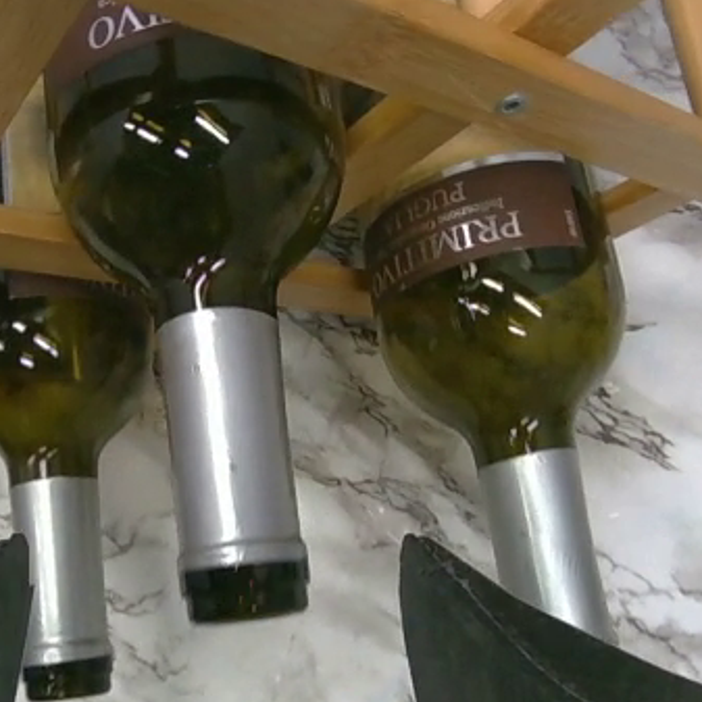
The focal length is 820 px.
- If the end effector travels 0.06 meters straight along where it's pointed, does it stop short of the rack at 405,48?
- yes
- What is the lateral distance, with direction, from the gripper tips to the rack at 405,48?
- 3.9 centimeters to the right
